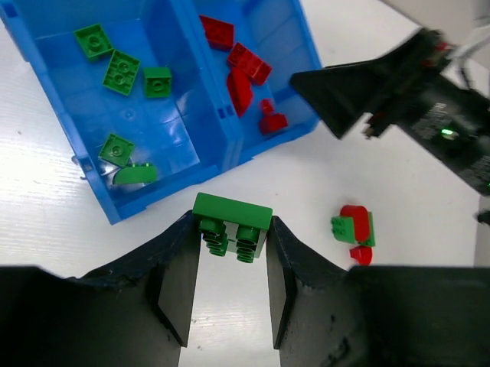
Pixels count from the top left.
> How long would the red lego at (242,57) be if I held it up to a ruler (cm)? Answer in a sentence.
The longest visible dimension of the red lego at (242,57) is 6.2 centimeters.
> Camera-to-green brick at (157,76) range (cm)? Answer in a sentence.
The z-distance from the camera to the green brick at (157,76) is 36.2 centimeters.
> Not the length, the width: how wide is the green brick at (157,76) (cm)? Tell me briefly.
The green brick at (157,76) has a width of 3.2 centimeters.
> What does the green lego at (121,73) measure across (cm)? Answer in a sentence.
A gripper closing on the green lego at (121,73) needs an opening of about 3.4 centimeters.
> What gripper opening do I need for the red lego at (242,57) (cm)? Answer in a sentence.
The width across the red lego at (242,57) works out to 2.9 centimeters.
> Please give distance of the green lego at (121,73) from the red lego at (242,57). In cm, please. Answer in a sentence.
Taking depth into account, the green lego at (121,73) and the red lego at (242,57) are 16.8 centimeters apart.
